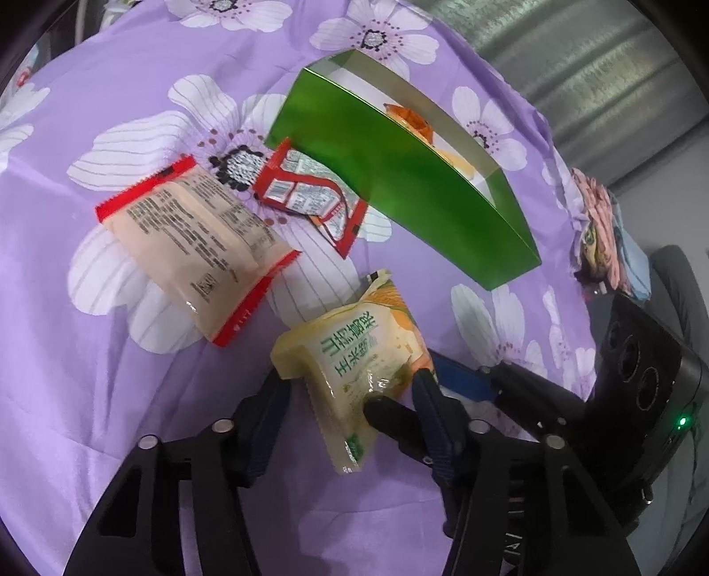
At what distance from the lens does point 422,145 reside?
0.159 metres

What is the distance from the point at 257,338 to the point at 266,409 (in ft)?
0.145

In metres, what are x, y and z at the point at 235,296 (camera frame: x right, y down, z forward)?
(-0.053, -0.003, 0.116)

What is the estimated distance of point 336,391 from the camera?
0.358 feet

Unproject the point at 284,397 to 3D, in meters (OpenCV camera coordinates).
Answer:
(-0.027, 0.037, 0.101)

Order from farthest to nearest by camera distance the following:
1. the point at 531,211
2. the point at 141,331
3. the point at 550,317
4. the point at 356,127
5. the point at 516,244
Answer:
the point at 531,211 > the point at 550,317 > the point at 516,244 > the point at 356,127 > the point at 141,331

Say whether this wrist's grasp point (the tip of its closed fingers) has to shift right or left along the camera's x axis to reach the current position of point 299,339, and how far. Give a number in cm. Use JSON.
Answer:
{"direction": "left", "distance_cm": 2.1}

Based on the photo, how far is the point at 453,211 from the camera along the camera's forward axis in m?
0.202

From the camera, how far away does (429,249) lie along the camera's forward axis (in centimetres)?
24.0

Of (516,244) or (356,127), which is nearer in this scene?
(356,127)

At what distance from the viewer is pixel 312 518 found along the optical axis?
3.74 inches

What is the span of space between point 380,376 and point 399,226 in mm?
147

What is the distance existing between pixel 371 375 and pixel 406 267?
0.366ft

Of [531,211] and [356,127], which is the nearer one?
[356,127]

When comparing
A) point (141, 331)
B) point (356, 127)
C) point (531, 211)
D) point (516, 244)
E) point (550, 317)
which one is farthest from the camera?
point (531, 211)

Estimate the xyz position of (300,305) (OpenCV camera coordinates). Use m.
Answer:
(-0.027, 0.002, 0.143)

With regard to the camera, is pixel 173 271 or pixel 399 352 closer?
pixel 173 271

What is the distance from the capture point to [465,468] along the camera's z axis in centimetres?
6.4

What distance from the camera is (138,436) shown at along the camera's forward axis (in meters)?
0.072

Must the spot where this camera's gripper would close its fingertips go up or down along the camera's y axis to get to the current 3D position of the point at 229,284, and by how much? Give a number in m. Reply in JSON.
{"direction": "up", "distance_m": 0.043}

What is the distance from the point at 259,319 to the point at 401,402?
0.081 meters

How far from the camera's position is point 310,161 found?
17.5cm

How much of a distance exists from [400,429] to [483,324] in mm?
176

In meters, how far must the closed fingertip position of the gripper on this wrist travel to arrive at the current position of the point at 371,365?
0.014

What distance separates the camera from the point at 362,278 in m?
0.178

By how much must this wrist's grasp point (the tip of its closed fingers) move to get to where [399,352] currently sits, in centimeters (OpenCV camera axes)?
(2.4, -1.0, 0.3)

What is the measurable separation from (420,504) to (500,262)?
0.222 metres
